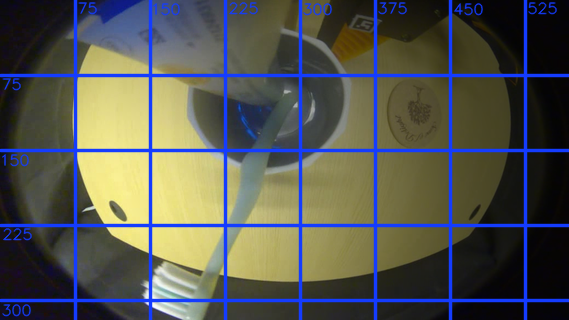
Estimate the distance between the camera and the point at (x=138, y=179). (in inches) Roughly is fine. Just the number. 7
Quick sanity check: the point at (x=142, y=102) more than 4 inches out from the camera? Yes
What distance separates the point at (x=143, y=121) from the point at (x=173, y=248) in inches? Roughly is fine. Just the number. 10
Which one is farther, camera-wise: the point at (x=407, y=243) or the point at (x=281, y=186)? point at (x=407, y=243)
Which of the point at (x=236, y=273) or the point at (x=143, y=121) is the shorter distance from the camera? point at (x=143, y=121)
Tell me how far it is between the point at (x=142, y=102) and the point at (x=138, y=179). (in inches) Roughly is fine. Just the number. 5
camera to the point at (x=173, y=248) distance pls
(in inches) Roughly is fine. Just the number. 9
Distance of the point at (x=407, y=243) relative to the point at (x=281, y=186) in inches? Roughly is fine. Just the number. 11
